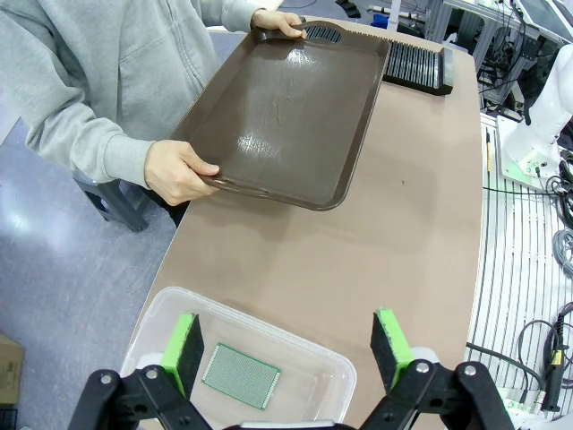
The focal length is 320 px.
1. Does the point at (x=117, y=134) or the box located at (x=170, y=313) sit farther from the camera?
The box located at (x=170, y=313) is deeper.
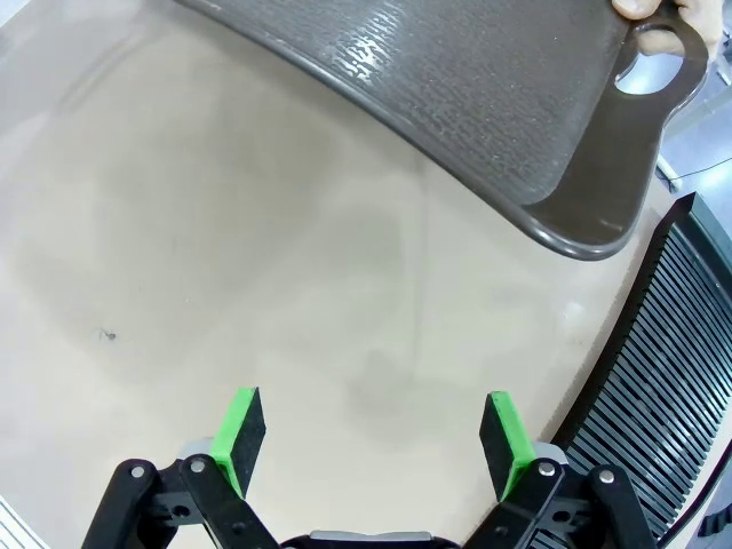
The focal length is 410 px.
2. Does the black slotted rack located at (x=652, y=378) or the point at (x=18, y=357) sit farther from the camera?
The black slotted rack located at (x=652, y=378) is deeper.
